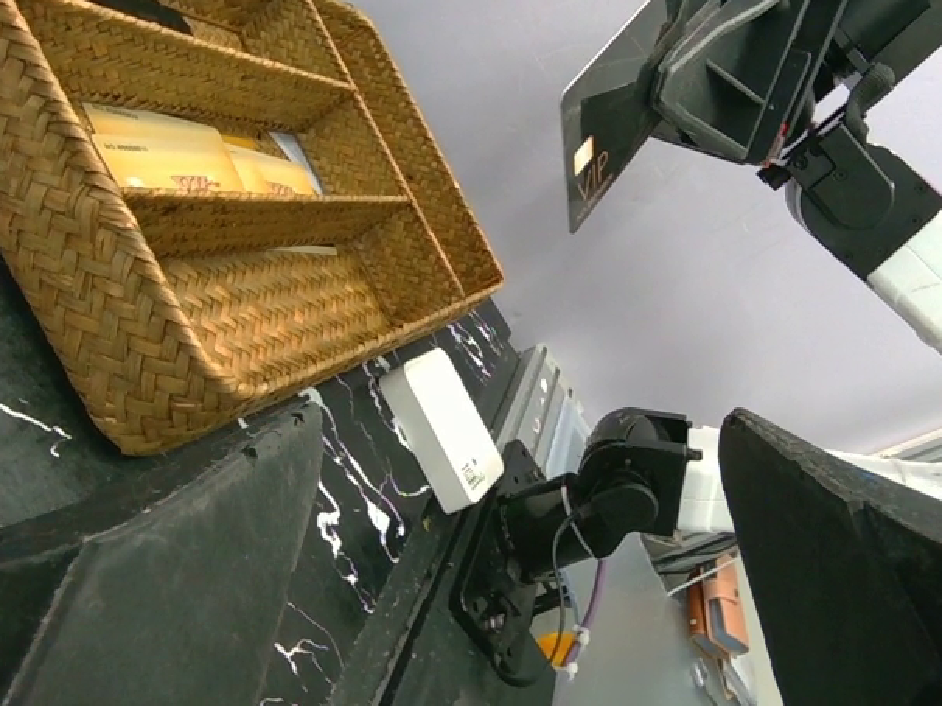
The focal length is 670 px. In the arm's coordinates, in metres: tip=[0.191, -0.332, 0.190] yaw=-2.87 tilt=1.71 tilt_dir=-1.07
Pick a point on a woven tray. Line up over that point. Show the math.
Woven tray: at (300, 308)
Spot straight below the gripper: (17, 656)
Error right in the picture: about 0.026 m
Error up in the picture: about 0.228 m
Picture right, in the arm's axes = (cos(yaw), sin(yaw)) = (cos(-2.87), sin(-2.87)) = (-0.963, -0.268)
Picture up, in the arm's axes = (-sin(yaw), cos(yaw)) = (0.268, -0.963)
Move = error right * picture right + error up * picture up = 0.026 * (-0.963, -0.268) + 0.228 * (0.268, -0.963) = (0.036, -0.227) m
Target = tip + move = (0.191, -0.332) + (0.036, -0.227) = (0.227, -0.559) m
Distance to move = sqrt(0.036^2 + (-0.227)^2) = 0.230 m
Lined up already (within 0.02 m)? 0.230 >= 0.02, so no
